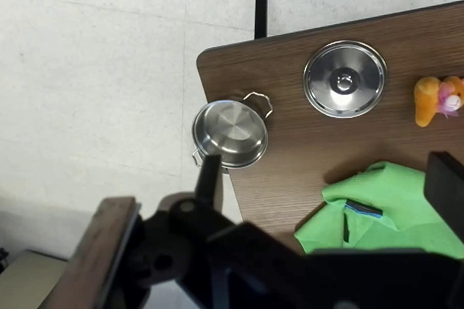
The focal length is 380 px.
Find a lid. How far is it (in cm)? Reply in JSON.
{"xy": [345, 72], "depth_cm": 44.7}
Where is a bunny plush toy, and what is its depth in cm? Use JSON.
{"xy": [440, 95], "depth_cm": 39.7}
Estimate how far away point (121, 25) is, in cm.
123.3
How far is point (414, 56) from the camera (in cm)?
42.8
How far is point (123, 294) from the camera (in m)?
0.08
